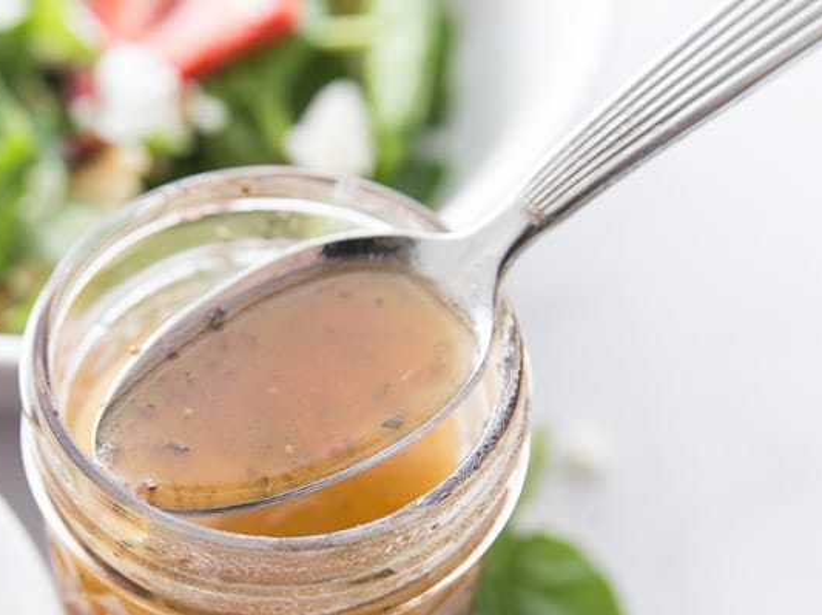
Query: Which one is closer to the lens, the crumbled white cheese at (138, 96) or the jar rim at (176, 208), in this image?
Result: the jar rim
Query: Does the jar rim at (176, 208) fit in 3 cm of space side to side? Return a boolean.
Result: false
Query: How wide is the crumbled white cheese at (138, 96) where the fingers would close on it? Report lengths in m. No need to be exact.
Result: approximately 0.02 m
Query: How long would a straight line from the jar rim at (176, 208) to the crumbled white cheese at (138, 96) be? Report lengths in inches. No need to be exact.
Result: approximately 3 in
